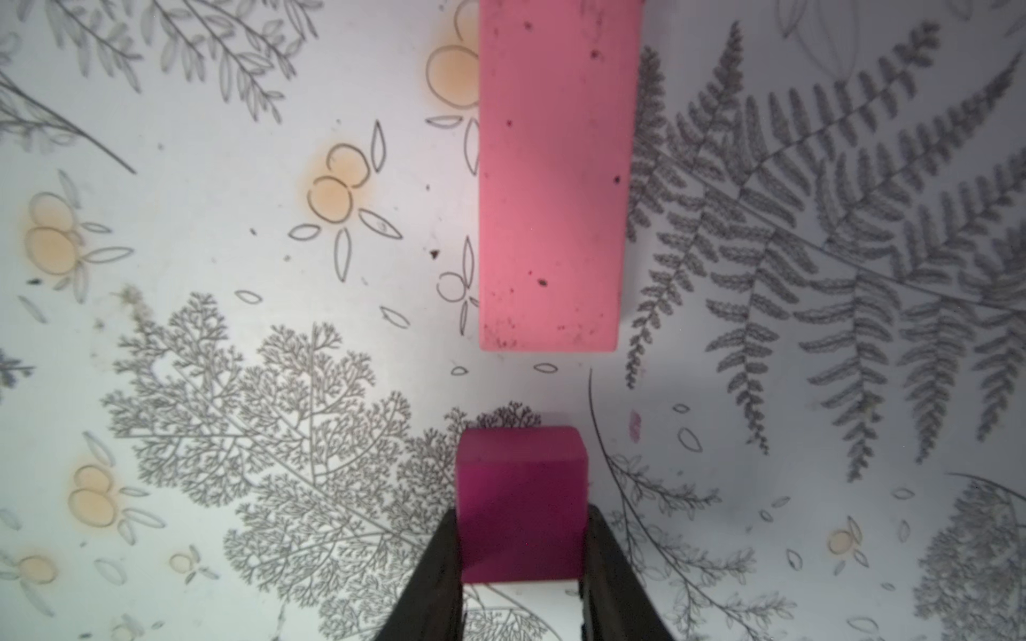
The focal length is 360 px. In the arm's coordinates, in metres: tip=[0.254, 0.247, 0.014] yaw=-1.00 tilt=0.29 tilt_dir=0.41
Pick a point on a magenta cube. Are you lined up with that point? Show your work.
Magenta cube: pixel (521, 488)
Going straight down, the gripper lands at: (520, 528)
Offset right in the image ≈ -0.001 m
Offset up in the image ≈ 0.019 m
Image right, in the arm's axes = (cos(yaw), sin(yaw)) = (cos(-1.00), sin(-1.00)) = (0.540, -0.841)
Image up, in the arm's axes = (-sin(yaw), cos(yaw)) = (0.841, 0.540)
Move = offset right × image right + offset up × image up = -0.001 × (0.540, -0.841) + 0.019 × (0.841, 0.540) = (0.015, 0.011) m
Target = tip + move = (0.254, 0.247) + (0.015, 0.011) = (0.269, 0.258) m
Distance to move = √(0.015² + 0.011²) = 0.019 m
Lined up (within 0.02 m)? 0.019 < 0.02, so yes
